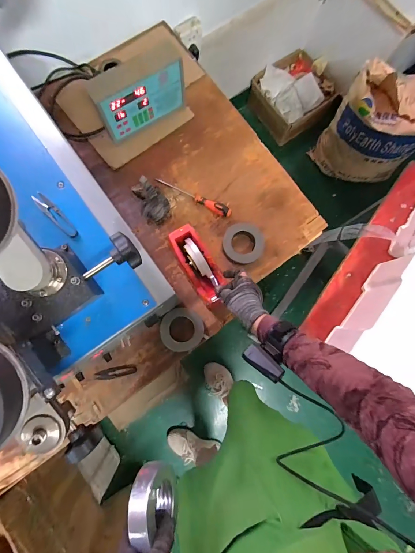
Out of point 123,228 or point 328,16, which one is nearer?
point 123,228

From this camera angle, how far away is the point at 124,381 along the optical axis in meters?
0.65

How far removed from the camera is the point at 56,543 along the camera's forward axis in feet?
2.29

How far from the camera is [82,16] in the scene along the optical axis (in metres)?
0.68

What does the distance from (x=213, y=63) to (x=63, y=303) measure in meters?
1.29

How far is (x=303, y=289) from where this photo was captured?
4.392 feet

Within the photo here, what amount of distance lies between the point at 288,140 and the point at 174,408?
144.8 cm

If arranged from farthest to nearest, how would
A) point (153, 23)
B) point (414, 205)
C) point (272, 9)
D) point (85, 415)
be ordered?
point (272, 9) > point (153, 23) > point (414, 205) > point (85, 415)

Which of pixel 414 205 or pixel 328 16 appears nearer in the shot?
pixel 414 205

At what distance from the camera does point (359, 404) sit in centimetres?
35.3

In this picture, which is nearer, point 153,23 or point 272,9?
point 153,23

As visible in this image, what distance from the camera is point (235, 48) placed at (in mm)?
1185

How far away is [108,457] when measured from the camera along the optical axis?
1.10 meters

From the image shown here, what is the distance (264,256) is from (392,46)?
1.04 metres

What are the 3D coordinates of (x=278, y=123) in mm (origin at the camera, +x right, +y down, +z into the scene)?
(360, -776, 1372)

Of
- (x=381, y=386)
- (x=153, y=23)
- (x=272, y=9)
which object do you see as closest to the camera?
(x=381, y=386)

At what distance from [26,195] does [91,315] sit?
9.25 inches

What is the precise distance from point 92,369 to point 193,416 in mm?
789

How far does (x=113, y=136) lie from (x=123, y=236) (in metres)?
0.42

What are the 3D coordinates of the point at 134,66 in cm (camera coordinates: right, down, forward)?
(-17.1, -49.3, 63.7)

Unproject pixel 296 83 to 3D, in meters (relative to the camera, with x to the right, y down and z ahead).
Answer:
(0.424, -0.916, 1.285)

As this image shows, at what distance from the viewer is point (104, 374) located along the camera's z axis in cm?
66.0
